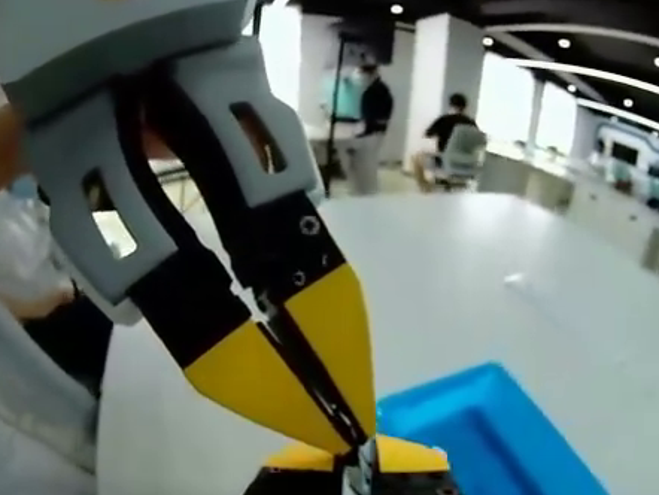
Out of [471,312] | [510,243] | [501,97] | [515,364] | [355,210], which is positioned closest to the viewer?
[515,364]

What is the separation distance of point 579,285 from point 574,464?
0.453 m

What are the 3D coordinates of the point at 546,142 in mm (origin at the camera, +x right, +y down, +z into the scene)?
(3499, -1846, 4090)

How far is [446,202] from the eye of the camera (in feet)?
2.768

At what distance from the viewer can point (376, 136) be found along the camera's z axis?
7.050 feet

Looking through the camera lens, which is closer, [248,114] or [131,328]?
[248,114]

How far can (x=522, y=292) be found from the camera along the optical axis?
437 millimetres

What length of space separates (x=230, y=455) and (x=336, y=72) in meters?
1.834

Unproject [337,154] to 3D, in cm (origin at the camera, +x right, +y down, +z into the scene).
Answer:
(5.0, -65.8, 215.4)

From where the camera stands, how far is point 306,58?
3.214m

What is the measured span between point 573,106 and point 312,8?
448.8cm

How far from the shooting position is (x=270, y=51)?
3056 millimetres

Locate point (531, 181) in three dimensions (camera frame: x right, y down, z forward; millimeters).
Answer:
(1785, -642, 2364)

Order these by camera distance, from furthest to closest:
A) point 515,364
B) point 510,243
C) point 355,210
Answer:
point 355,210 → point 510,243 → point 515,364

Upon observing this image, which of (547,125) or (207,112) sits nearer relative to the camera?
(207,112)

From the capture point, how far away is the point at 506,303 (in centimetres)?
40.9

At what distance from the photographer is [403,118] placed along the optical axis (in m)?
3.681

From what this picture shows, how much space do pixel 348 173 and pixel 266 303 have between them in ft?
7.305

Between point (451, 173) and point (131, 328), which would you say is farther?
point (451, 173)

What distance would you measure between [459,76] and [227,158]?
12.183 ft

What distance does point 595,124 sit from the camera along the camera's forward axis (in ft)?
12.043

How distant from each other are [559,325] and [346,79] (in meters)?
1.733

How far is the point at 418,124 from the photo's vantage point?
11.144 feet
